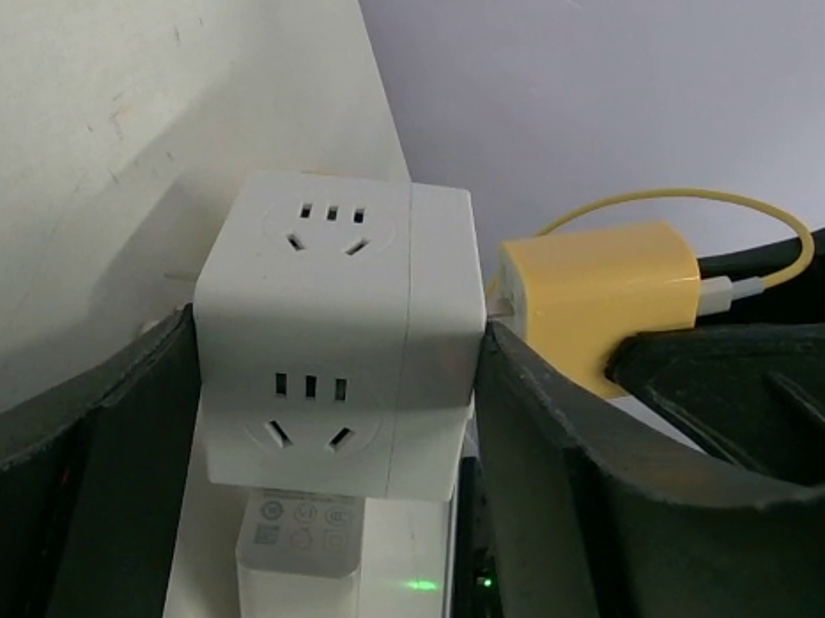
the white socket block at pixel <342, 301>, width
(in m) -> 0.057 m, roughly.
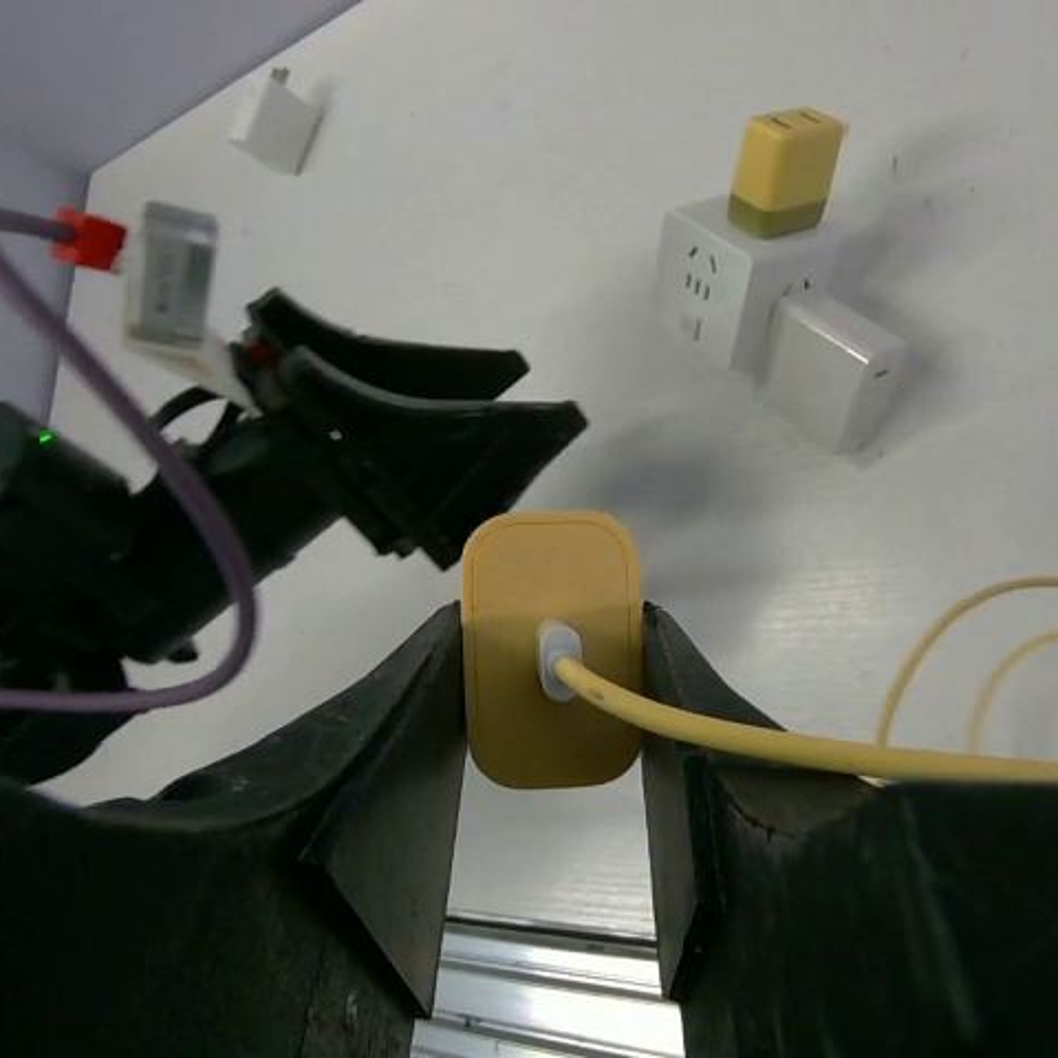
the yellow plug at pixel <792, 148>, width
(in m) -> 0.040 m, roughly.
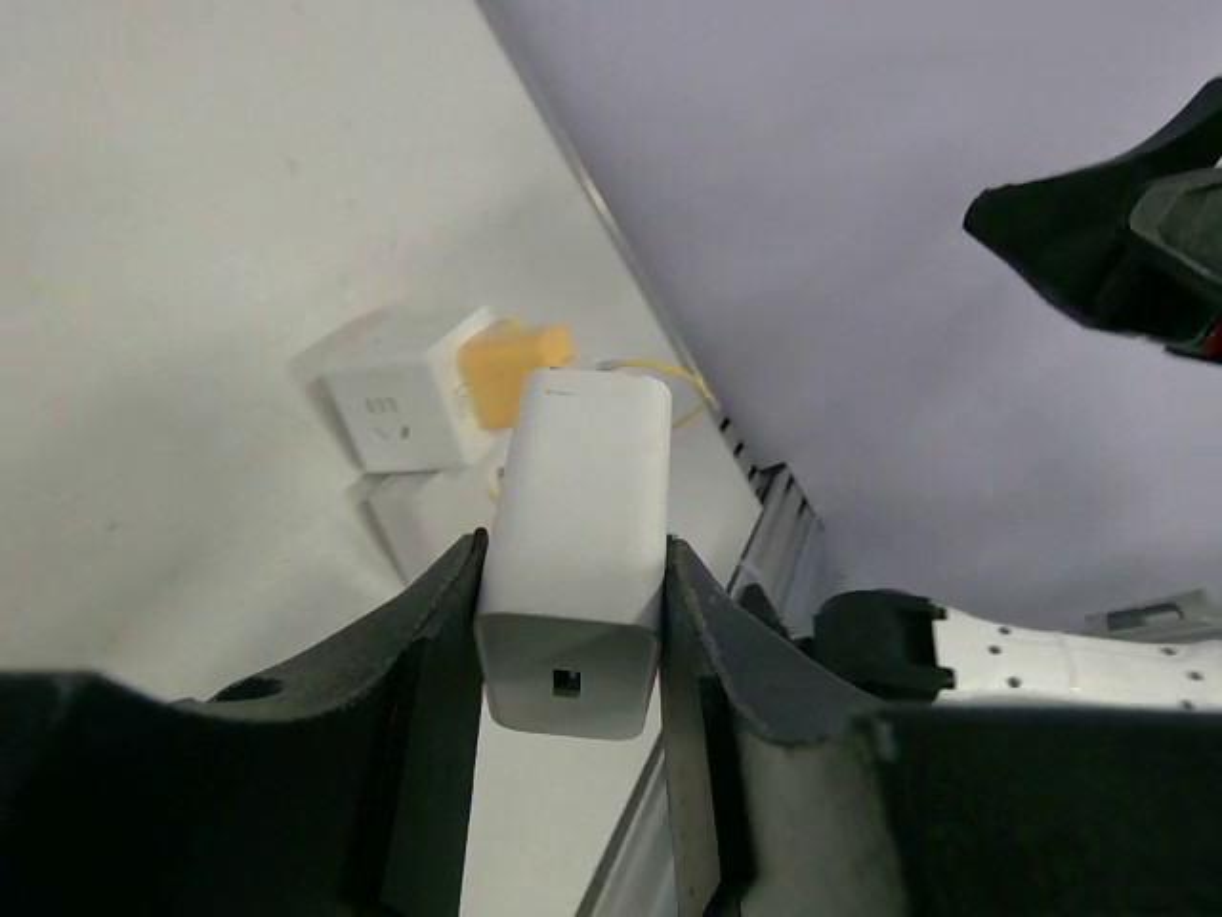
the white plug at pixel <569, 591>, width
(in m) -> 0.029 m, roughly.
